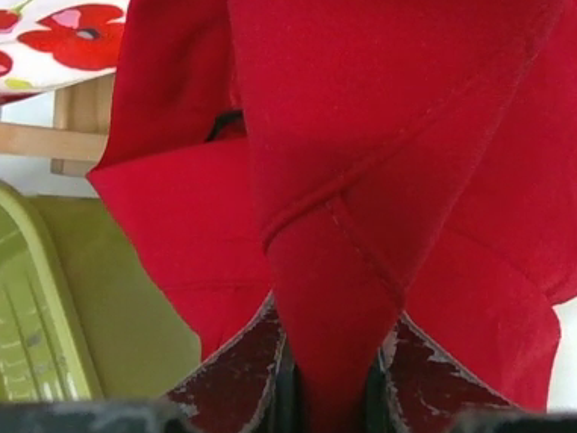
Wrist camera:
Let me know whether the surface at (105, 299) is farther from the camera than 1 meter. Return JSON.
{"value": false}
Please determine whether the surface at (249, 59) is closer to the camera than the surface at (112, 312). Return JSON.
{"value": true}
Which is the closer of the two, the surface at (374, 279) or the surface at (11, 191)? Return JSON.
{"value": "surface at (374, 279)"}
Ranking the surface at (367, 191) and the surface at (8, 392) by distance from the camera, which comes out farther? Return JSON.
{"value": "surface at (8, 392)"}
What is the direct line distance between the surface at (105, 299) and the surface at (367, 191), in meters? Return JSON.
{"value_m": 0.363}
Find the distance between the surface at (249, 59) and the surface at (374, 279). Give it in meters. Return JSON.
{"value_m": 0.035}
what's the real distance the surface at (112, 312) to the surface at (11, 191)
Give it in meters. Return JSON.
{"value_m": 0.096}
